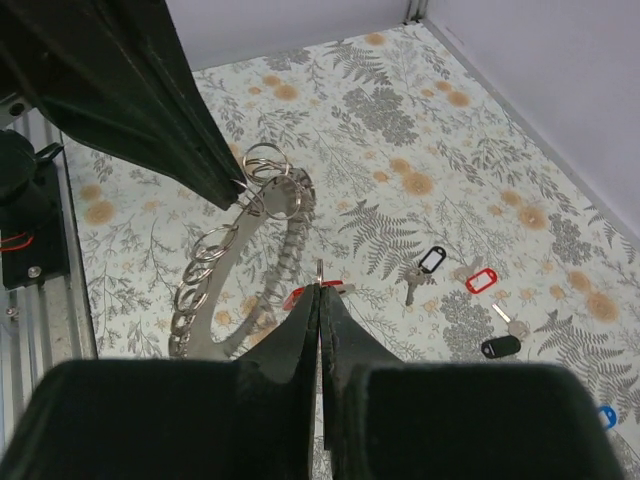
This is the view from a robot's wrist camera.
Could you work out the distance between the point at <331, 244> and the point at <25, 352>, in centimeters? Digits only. 37.5
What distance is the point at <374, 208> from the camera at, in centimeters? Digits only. 55.8
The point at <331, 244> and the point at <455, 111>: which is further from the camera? point at <455, 111>
